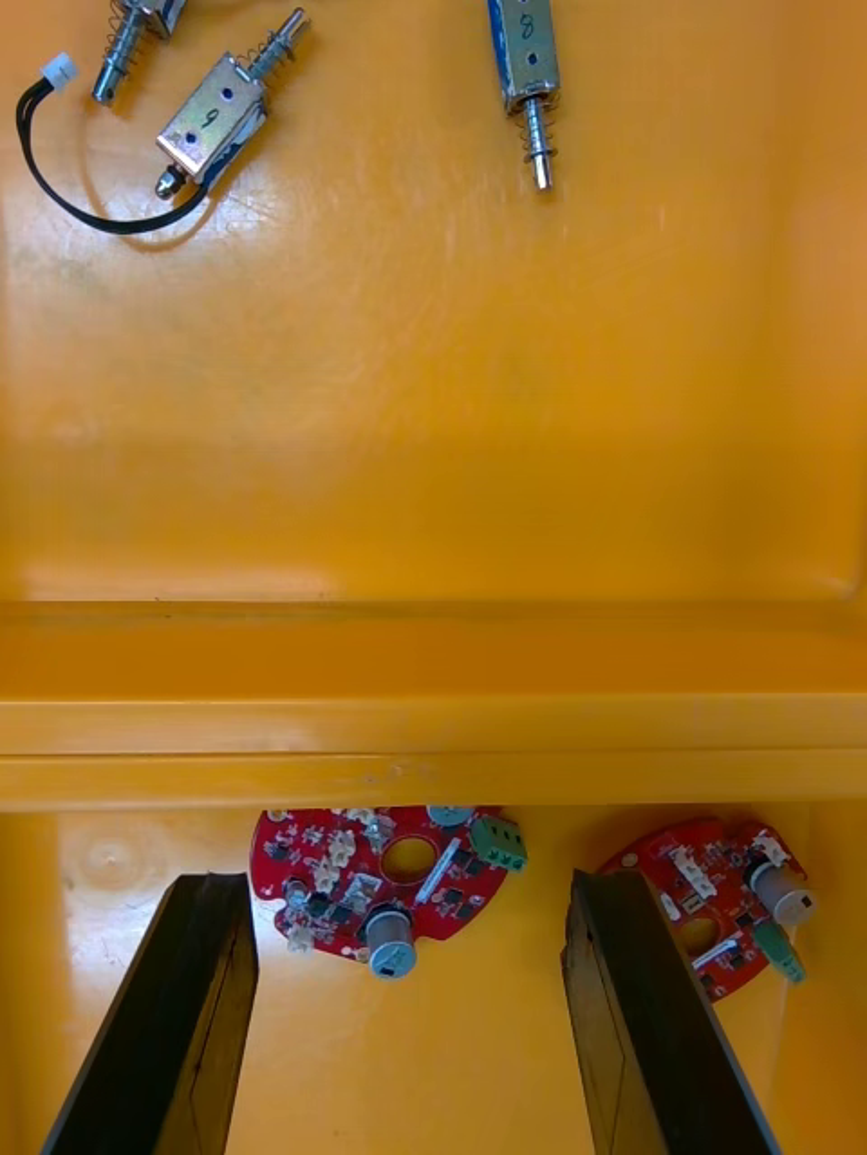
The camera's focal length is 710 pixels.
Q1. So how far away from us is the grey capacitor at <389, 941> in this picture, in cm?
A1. 23.7 centimetres

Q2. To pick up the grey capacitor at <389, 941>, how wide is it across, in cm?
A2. 1.5 centimetres

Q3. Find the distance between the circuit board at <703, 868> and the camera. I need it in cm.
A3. 24.2 centimetres

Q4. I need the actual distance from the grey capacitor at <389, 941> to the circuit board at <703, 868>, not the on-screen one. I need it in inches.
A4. 4.3 inches

